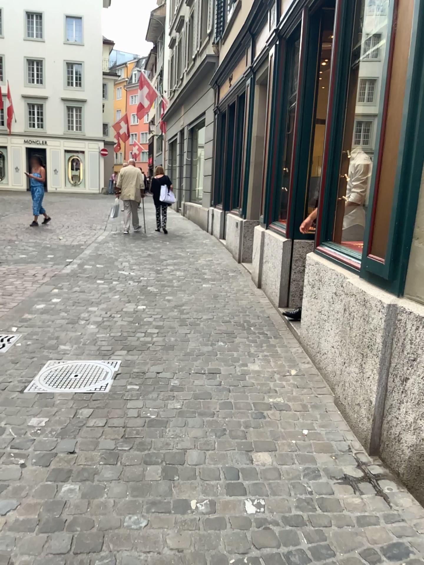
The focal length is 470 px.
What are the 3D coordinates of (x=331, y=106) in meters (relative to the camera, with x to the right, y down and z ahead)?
(0.86, -1.21, 3.37)

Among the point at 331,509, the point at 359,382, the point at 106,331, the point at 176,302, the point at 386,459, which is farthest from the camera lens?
the point at 176,302

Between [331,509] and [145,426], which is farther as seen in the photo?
[145,426]

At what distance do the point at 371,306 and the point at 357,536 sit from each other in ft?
3.31

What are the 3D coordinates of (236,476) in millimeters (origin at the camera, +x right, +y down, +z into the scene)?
(112, 894, 2109)

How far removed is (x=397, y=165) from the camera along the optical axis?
87.1 inches

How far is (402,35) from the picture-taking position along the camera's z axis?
6.94ft

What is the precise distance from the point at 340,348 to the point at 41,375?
189 cm

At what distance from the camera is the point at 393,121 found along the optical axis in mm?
2217

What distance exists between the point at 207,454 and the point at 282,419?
549 millimetres

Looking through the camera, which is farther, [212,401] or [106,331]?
[106,331]

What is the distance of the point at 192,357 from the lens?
11.5 ft

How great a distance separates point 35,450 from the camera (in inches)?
88.9

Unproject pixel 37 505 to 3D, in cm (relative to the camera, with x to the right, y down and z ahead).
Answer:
(-69, 92, 189)

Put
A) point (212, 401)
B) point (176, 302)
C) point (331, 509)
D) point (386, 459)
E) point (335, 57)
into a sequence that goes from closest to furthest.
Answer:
point (331, 509) → point (386, 459) → point (212, 401) → point (335, 57) → point (176, 302)

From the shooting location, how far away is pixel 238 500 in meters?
1.94

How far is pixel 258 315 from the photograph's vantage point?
15.1ft

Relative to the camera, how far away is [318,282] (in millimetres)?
3328

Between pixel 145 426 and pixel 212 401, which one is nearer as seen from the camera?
pixel 145 426

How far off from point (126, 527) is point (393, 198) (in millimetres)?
1826

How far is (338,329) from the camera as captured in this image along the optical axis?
2809 millimetres

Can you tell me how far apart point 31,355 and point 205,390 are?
4.48 ft

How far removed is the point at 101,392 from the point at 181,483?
1.00 meters
